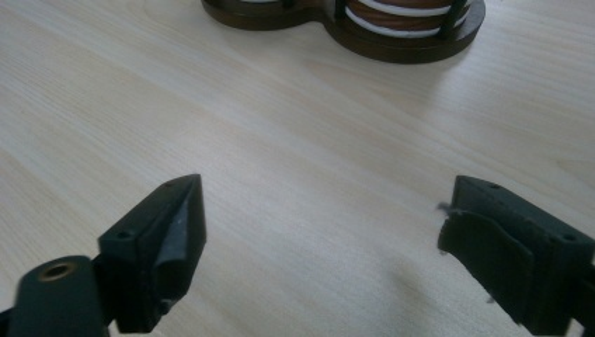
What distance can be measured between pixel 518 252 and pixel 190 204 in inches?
3.24

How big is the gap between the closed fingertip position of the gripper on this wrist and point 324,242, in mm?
31

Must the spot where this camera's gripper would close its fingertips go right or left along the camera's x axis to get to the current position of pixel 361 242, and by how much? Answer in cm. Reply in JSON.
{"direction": "right", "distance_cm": 1.9}

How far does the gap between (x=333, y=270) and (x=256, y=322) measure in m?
0.037

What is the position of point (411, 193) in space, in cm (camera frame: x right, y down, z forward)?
(5.4, 1.1, 14.2)

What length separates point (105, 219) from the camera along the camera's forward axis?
0.145 metres

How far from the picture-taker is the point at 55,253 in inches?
5.42

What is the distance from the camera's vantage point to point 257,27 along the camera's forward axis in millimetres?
213

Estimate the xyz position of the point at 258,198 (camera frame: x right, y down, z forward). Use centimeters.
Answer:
(-1.8, 1.4, 14.6)

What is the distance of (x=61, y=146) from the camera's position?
172 mm

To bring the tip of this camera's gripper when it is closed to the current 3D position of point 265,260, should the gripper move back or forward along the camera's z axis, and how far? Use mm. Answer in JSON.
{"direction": "forward", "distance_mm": 18}

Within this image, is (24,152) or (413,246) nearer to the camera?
(413,246)

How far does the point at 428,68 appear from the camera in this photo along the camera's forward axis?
18.6cm

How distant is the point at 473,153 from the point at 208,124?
142 millimetres

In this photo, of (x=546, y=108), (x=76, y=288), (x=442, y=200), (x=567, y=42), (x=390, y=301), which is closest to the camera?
(x=76, y=288)

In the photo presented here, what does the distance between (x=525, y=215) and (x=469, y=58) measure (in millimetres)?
153

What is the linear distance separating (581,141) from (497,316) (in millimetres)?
104

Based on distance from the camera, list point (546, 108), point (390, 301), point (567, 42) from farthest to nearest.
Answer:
1. point (567, 42)
2. point (546, 108)
3. point (390, 301)

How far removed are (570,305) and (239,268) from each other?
106 mm

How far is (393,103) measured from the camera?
0.566 feet

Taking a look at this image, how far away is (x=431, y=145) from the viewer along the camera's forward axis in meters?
0.156

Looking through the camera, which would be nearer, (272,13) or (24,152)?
(24,152)

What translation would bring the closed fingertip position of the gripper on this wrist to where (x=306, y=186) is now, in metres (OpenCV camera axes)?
(-0.004, 0.000, 0.036)

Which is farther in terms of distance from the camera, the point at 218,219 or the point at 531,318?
the point at 218,219

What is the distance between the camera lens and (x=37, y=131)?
0.180 metres

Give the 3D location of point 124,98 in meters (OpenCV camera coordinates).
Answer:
(-0.108, -0.044, 0.190)

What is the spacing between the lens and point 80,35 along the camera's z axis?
23.1 cm
